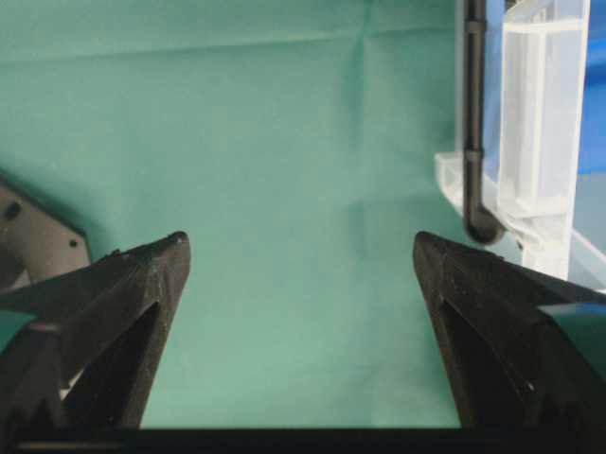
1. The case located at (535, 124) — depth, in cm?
22 centimetres.
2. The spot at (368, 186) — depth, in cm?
40 centimetres.
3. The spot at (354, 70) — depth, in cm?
37 centimetres.
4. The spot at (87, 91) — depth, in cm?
36 centimetres.
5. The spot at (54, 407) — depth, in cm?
9 centimetres.
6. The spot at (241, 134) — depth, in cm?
38 centimetres.
